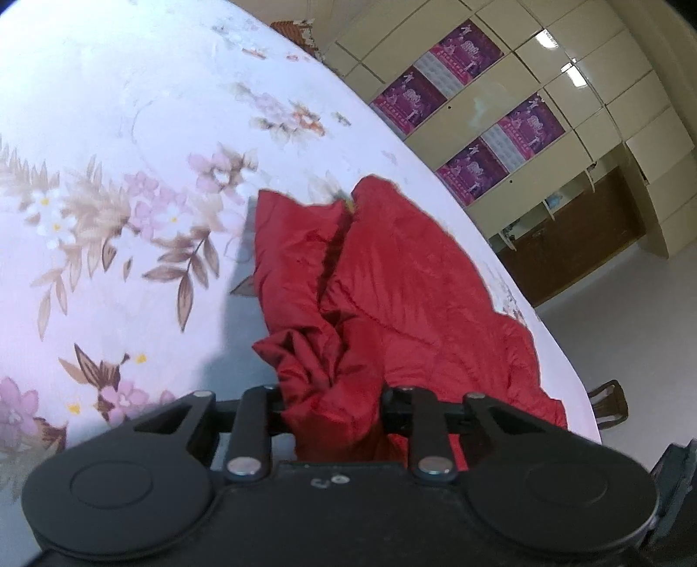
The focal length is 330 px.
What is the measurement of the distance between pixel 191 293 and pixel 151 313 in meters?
0.03

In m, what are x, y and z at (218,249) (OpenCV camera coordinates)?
(-0.070, -0.024, 0.169)

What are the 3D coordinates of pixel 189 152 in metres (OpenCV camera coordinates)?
(-0.101, -0.092, 0.182)

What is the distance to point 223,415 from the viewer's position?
9.1 centimetres

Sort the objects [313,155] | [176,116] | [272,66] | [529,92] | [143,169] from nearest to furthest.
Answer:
[143,169] < [176,116] < [313,155] < [272,66] < [529,92]

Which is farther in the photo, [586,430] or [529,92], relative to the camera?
[529,92]

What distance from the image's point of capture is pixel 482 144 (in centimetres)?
222.8

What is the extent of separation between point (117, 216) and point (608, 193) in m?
3.59

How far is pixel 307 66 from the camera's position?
19.81 inches

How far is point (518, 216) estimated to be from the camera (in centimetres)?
243.2

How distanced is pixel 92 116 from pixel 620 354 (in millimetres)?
3118

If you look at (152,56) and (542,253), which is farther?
(542,253)

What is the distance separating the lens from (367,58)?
210.2 centimetres

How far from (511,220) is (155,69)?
281.4 cm

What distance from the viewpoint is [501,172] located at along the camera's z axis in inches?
90.31

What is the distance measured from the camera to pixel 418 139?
2364 millimetres

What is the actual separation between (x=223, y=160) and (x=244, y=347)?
137 millimetres

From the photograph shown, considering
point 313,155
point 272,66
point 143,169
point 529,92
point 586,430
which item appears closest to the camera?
point 143,169

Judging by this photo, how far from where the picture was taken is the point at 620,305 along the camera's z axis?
2249mm

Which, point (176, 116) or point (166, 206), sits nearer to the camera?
point (166, 206)

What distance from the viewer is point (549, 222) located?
2712mm

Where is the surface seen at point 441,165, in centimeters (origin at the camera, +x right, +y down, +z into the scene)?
(78.3, -104.1, 242.6)

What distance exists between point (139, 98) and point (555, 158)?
2800 mm
